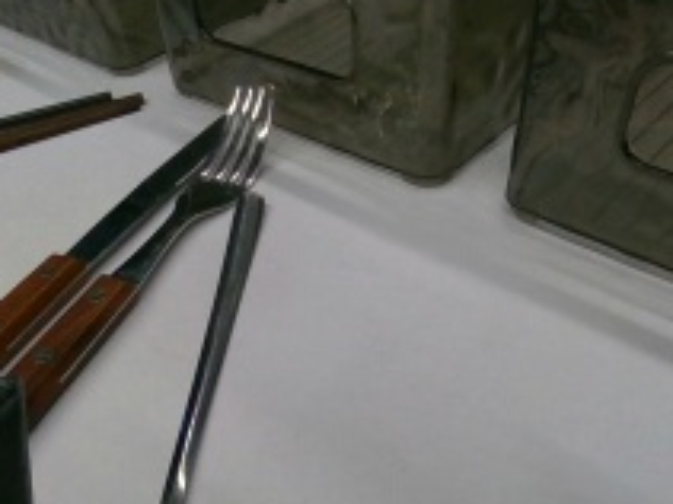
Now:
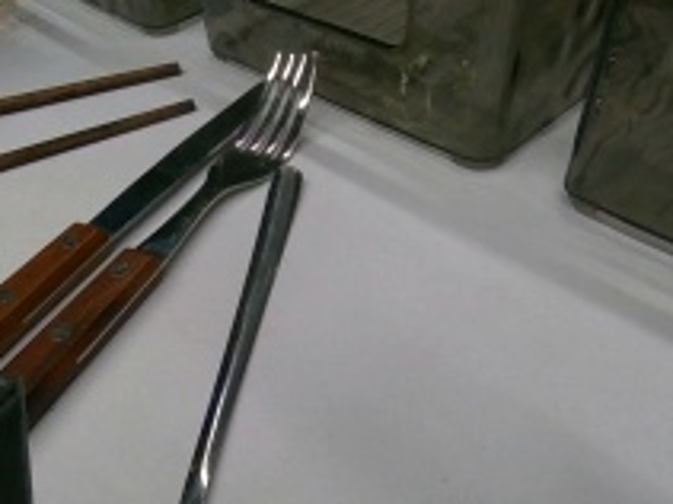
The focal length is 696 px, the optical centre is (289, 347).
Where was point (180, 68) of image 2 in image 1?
[144, 103]
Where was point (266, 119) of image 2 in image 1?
[228, 150]
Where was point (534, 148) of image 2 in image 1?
[477, 164]
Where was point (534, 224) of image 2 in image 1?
[480, 234]
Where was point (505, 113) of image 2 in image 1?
[448, 134]
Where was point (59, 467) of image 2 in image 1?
[46, 478]
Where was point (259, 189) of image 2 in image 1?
[225, 215]
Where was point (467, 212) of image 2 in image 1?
[418, 226]
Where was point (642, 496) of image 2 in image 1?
[583, 473]
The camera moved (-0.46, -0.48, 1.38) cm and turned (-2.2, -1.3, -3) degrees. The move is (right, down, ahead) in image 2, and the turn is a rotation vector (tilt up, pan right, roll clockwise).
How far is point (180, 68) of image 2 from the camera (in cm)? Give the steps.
Match in image 1: (144, 103)
Lens distortion: small
With the camera's turn undone = (144, 103) rotated by (2.2, 1.3, 3) degrees = (172, 67)
Shift in x = 172 − 180 = -8 px, too small to triangulate
Estimated depth ≈ 29.5 cm
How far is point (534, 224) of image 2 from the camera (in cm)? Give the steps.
Match in image 1: (480, 234)
Lens distortion: small
With the camera's turn undone = (480, 234) rotated by (2.2, 1.3, 3) degrees = (505, 216)
Shift in x = 505 − 534 = -29 px
Pixels from centre = 505 − 289 = 216 px
Depth = (focal length × move right − pixels from centre × move ahead) ÷ shift = (696 × (-0.46) − 216 × 1.38) ÷ (-29) = (-320.16 − 298.08) ÷ (-29) = -618.24 ÷ (-29) = 21.3 cm
